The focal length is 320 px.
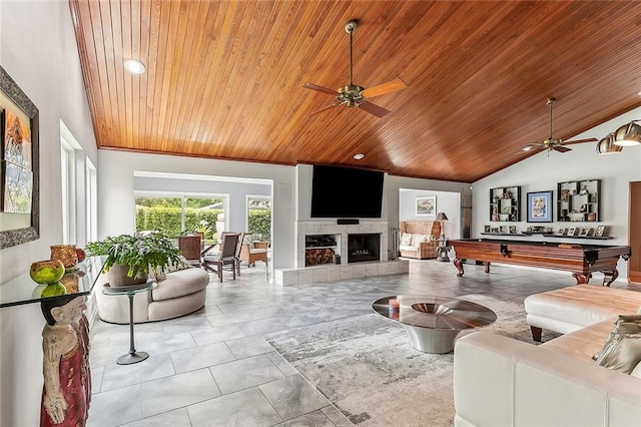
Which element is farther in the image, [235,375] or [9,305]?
[235,375]

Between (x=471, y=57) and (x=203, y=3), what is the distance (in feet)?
10.4

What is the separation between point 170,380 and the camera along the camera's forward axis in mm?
2611

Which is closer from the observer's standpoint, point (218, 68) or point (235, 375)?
point (235, 375)

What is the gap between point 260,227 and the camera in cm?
1008

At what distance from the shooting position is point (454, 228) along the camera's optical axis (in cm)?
1010

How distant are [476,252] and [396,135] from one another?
3025 mm

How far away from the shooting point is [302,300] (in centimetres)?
514

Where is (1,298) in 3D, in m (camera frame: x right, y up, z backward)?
(-1.17, -0.31, -1.18)

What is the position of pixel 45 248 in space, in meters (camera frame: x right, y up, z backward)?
(-1.68, -0.21, -1.97)

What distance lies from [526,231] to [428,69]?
6.11 meters

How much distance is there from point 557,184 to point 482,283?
340cm

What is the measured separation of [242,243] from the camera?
7734 millimetres

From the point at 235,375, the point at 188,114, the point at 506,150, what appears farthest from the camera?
the point at 506,150

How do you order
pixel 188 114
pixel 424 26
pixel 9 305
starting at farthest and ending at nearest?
1. pixel 188 114
2. pixel 424 26
3. pixel 9 305

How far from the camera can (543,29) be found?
3.71 metres

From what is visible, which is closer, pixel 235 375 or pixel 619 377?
pixel 619 377

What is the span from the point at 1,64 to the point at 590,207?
9.43 m

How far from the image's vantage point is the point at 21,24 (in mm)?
1567

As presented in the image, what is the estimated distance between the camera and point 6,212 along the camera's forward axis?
1340 mm

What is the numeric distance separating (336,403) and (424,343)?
1231 mm

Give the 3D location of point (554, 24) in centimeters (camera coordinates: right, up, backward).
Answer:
(265, 214, -365)

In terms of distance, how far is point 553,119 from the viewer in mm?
6246
